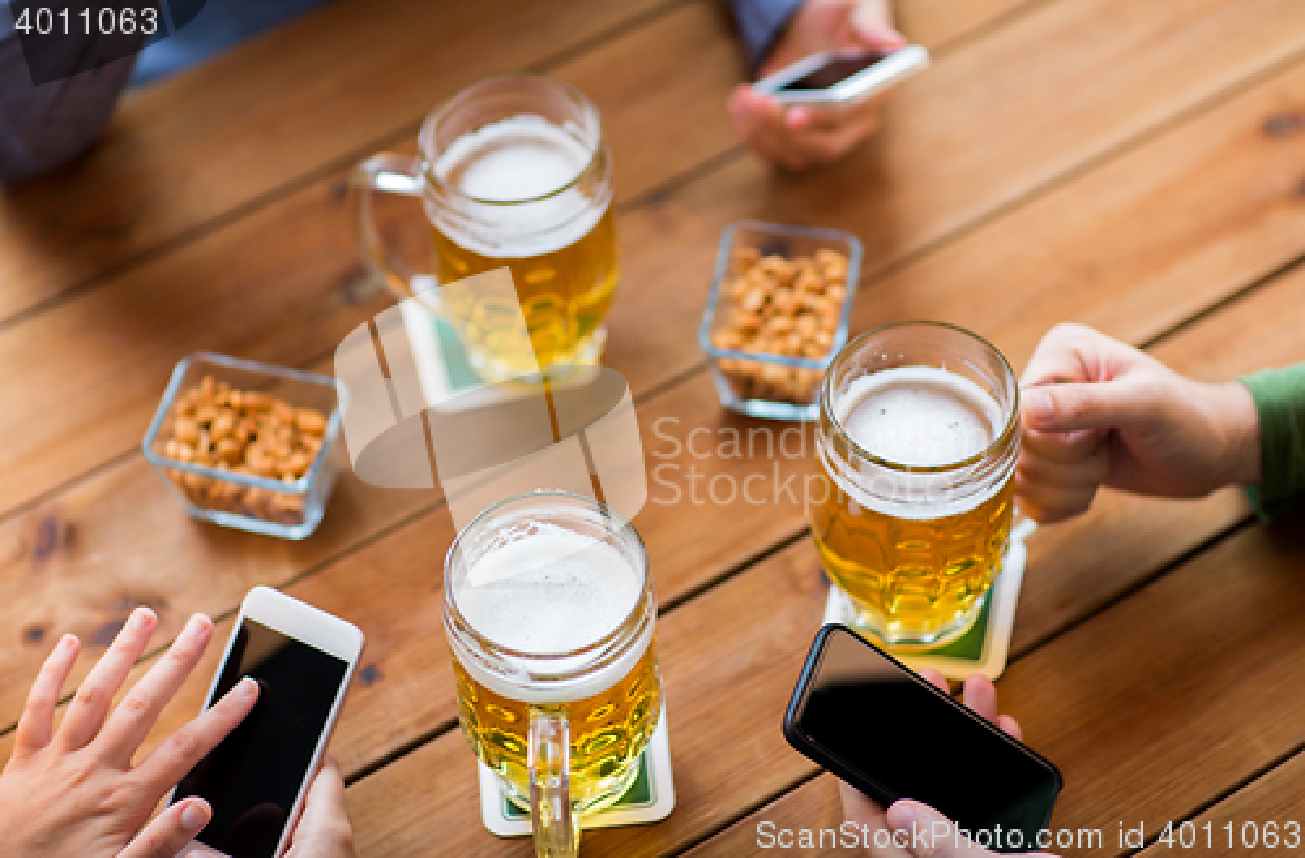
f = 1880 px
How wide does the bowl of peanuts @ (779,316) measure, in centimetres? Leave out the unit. 7.4
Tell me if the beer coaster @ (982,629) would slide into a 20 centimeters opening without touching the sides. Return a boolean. True
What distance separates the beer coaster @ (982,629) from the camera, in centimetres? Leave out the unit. 89.4
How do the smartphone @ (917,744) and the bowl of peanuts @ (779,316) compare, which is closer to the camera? smartphone
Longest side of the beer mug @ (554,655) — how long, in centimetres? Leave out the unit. 15.3
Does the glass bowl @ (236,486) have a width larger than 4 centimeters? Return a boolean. True
